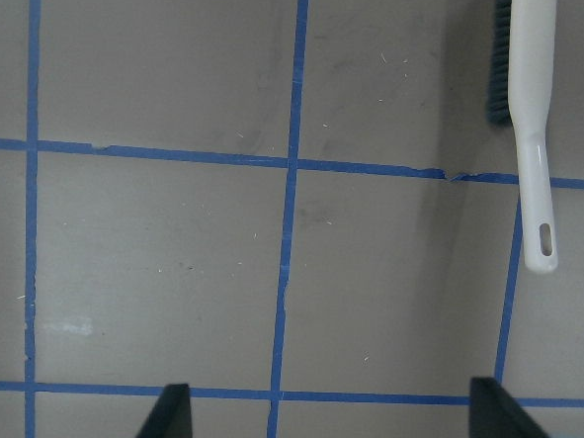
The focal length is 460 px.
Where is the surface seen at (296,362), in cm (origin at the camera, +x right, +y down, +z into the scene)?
(0.5, 14.8, 47.0)

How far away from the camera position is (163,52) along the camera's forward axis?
0.424 metres

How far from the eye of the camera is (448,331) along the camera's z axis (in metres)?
0.478

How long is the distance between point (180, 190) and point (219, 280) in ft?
0.315

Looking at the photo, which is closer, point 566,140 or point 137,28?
point 137,28

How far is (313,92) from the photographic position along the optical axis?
0.439m

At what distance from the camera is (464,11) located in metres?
0.440

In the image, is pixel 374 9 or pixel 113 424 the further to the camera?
pixel 113 424

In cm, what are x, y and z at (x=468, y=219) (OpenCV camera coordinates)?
(17.9, 0.0, 46.5)

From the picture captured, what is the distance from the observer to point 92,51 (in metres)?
0.419

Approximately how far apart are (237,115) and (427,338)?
0.298 meters

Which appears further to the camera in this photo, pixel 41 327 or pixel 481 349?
pixel 481 349

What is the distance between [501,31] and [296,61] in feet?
0.652

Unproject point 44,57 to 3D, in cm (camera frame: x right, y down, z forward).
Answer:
(-22.4, -14.6, 41.7)

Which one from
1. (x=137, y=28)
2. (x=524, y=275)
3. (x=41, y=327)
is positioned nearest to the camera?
(x=137, y=28)

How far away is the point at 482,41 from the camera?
0.444 metres

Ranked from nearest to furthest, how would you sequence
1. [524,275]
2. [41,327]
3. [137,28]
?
[137,28], [41,327], [524,275]

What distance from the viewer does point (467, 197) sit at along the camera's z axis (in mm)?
462

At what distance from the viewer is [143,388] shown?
462 millimetres

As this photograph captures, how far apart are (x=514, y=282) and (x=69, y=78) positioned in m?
0.480

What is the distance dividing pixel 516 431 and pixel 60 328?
0.443 m

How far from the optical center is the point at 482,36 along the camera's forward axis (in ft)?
1.455

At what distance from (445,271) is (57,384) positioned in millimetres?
407
